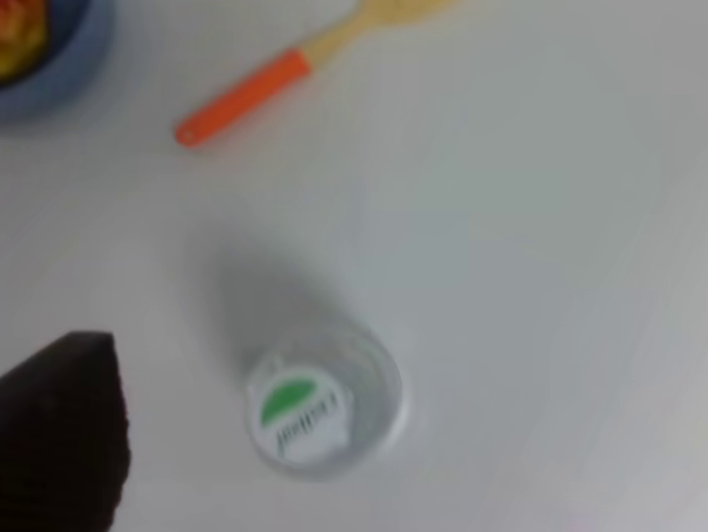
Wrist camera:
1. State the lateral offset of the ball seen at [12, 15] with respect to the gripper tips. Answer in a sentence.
The lateral move that lines the hand up with the ball seen at [12, 15] is 22.4 cm left.
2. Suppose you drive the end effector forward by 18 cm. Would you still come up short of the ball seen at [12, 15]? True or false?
true
